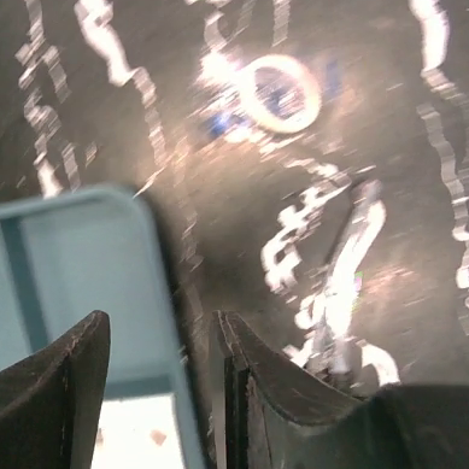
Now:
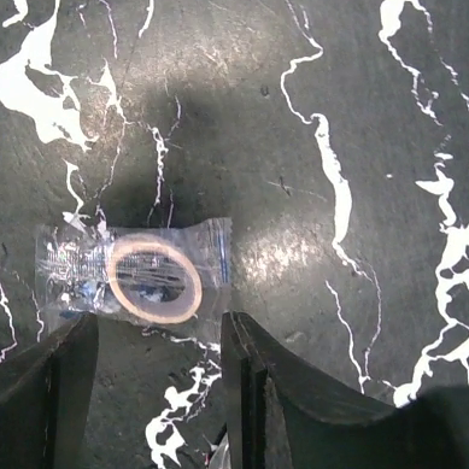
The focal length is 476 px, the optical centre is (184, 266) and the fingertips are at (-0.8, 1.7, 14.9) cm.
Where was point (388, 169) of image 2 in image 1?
out of view
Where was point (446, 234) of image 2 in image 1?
out of view
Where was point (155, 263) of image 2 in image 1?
[280, 85]
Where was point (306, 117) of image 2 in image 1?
out of view
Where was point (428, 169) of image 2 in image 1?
out of view
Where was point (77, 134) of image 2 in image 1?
out of view
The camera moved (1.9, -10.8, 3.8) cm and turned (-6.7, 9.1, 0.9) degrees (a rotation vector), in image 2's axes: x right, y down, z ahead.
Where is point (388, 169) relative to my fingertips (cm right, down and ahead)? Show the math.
In image 1: out of view, so can't triangulate
Depth ≈ 17.4 cm
Right of the camera = (x - centre x) × depth / focal length = (388 - 184) × 17.4 / 476 = 7.5 cm
Down from the camera = (y - centre y) × depth / focal length = (169 - 266) × 17.4 / 476 = -3.5 cm
Offset = (right, down, depth) - fingertips = (7.5, -3.5, 17.4) - (-0.8, 1.7, 14.9) = (8.3, -5.2, 2.5) cm
If I closed now, would that point be between the fingertips? no
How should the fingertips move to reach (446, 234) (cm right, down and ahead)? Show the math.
In image 1: out of view, so can't triangulate
Depth ≈ 18.2 cm
Right of the camera = (x - centre x) × depth / focal length = (446 - 184) × 18.2 / 476 = 10.0 cm
Down from the camera = (y - centre y) × depth / focal length = (234 - 266) × 18.2 / 476 = -1.2 cm
Offset = (right, down, depth) - fingertips = (10.0, -1.2, 18.2) - (-0.8, 1.7, 14.9) = (10.8, -2.9, 3.3) cm
If I closed now, would that point be between the fingertips? no
